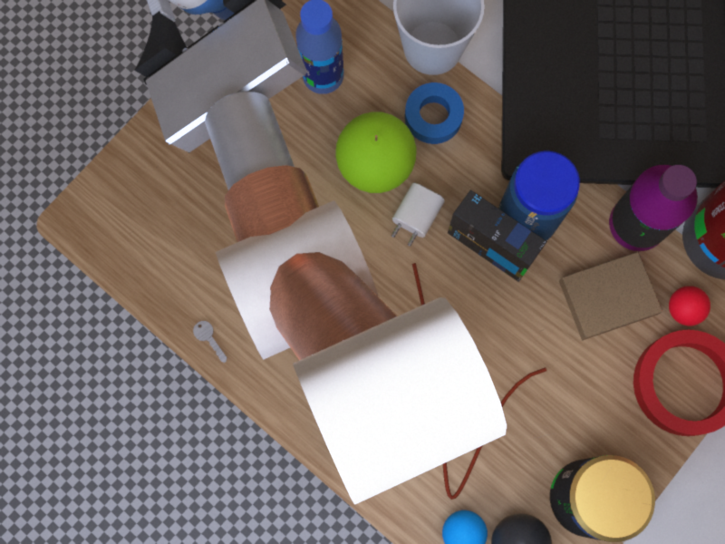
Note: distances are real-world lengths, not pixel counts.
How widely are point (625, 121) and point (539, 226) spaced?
0.604 ft

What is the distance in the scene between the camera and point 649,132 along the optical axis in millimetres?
1040

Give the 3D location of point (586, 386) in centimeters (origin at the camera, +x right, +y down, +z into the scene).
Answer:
(22.4, 11.4, 99.6)

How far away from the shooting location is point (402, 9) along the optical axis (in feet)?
3.350

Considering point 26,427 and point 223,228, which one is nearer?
point 223,228

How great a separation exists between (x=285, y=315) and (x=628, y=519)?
0.432m

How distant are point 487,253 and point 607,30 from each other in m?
0.283

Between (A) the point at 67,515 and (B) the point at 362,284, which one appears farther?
(A) the point at 67,515

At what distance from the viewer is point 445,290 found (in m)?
1.019

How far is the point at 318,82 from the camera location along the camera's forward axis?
103.6 cm

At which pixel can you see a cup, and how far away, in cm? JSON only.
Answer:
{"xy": [437, 30], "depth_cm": 107.7}

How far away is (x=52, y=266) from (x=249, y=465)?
18.91 inches

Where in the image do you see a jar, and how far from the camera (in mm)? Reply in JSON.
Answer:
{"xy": [542, 192], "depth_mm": 910}

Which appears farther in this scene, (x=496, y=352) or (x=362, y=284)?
(x=496, y=352)

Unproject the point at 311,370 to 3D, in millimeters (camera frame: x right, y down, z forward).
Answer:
(-25, 48, 487)

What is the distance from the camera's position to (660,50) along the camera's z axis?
3.478 feet

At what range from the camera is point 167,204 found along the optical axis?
1.041 meters

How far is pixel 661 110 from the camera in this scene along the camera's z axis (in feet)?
3.430

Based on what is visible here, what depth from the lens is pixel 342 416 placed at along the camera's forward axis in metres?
0.470
